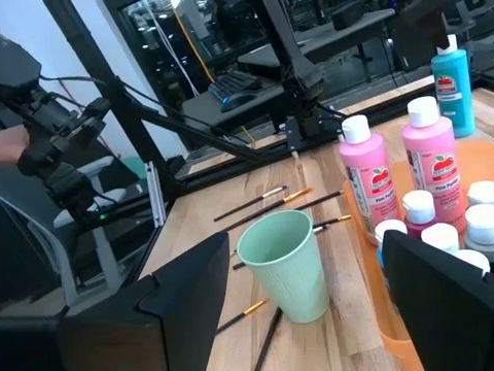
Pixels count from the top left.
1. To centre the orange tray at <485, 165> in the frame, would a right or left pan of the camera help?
right
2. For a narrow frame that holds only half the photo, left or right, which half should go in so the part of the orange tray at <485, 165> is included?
right
